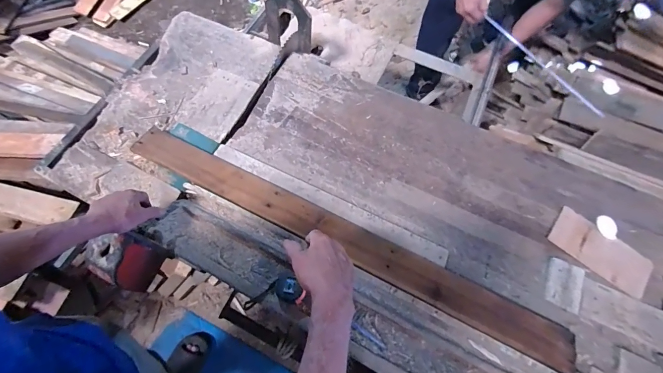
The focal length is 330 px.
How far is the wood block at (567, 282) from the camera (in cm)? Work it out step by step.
Opposite edges: (567, 262), (561, 308)
Real size ≈ 10.5 cm
Size in the image = √((567 − 561)² + (308 − 262)²) = 46 px
Depth = focal length × real size ÷ size in the image = 330 × 10.5 ÷ 46 = 75.3 cm
